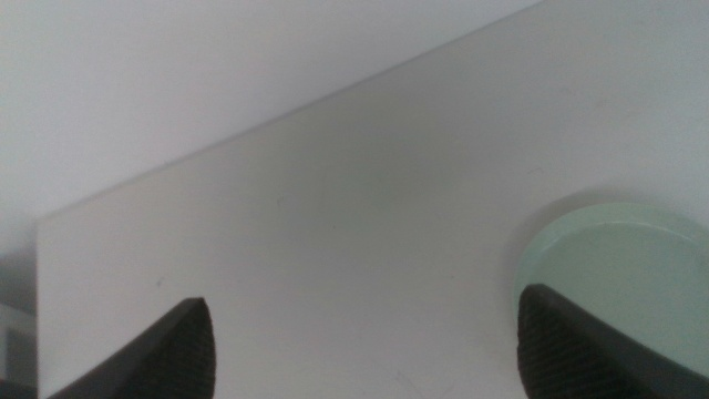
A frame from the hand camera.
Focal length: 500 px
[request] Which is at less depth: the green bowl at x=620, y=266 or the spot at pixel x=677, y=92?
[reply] the green bowl at x=620, y=266
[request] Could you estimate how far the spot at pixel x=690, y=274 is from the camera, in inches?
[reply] approx. 16.5 inches
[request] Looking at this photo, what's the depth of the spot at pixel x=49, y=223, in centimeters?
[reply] approx. 60.9 centimeters
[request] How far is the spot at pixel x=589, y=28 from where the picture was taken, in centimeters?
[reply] approx. 62.1 centimeters
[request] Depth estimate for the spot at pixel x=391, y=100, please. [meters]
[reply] approx. 0.615 meters
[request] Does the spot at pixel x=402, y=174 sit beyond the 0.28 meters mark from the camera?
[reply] yes
